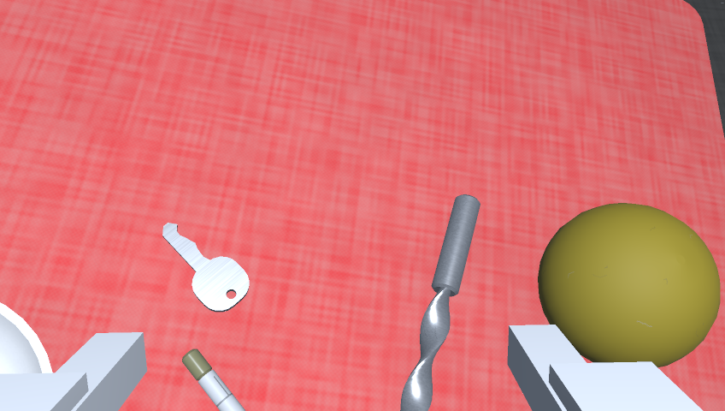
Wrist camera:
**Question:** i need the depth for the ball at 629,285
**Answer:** 20.1cm

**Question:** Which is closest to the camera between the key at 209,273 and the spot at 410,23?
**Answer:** the key at 209,273

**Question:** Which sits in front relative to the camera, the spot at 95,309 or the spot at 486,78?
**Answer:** the spot at 95,309

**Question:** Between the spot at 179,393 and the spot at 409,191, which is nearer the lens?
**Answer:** the spot at 179,393

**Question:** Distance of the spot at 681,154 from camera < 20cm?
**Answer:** no

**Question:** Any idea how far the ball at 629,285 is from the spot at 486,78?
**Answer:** 14.4cm

